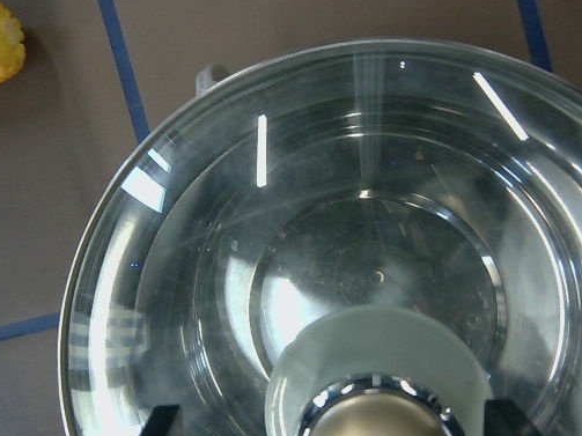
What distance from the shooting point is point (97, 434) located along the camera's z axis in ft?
0.702

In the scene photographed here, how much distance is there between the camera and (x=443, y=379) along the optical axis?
14.3cm

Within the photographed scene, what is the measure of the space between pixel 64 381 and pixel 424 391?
5.52 inches

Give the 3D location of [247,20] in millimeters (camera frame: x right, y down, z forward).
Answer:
(-27, -120, 323)

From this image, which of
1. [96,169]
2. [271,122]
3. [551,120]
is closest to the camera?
[551,120]

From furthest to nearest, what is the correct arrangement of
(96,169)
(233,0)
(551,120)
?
1. (96,169)
2. (233,0)
3. (551,120)

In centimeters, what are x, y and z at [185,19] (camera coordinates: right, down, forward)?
(-6.5, -12.3, 32.9)

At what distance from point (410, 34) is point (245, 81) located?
15.2 centimetres

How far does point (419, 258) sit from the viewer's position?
0.917 ft

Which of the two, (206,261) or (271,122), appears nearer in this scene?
(271,122)

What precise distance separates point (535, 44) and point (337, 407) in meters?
0.251

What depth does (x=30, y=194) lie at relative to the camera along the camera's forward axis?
0.356m

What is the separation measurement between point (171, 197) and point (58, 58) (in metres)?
0.189

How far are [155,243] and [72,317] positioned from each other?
43mm

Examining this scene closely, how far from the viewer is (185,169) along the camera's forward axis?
0.704 feet

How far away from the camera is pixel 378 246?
282 mm

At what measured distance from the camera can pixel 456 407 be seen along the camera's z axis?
14.0 centimetres

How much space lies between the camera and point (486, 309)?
27.4 centimetres

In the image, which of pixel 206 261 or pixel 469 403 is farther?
pixel 206 261

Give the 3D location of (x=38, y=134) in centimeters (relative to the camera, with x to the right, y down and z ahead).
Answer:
(-16.6, -5.5, 35.2)

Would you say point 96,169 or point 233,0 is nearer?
point 233,0

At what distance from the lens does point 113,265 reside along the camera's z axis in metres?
0.211

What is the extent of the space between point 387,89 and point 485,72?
0.119 ft
